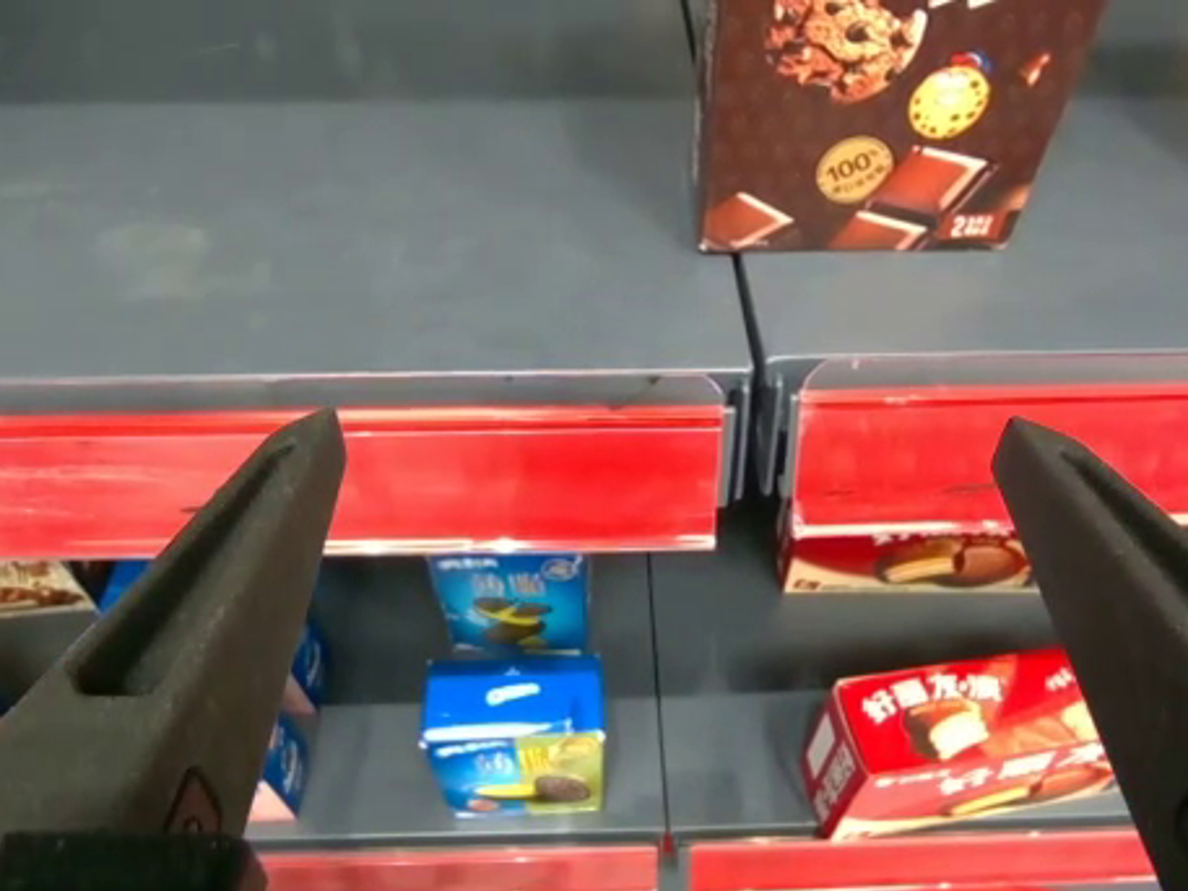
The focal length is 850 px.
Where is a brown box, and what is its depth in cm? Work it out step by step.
Location: (882, 102)
Opposite edges: (700, 125), (1054, 125)
Apparent span = 1054 - 700 = 354 px
Real span ≈ 9.0 cm
Depth = focal length * real span / apparent span = 850 * 9.0 / 354 = 21.6 cm
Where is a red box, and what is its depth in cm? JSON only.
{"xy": [950, 741], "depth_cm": 47.8}
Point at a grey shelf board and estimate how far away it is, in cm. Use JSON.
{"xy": [211, 193], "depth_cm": 26.5}
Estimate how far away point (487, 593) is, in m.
0.54
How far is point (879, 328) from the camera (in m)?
0.23
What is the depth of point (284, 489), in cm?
10.0
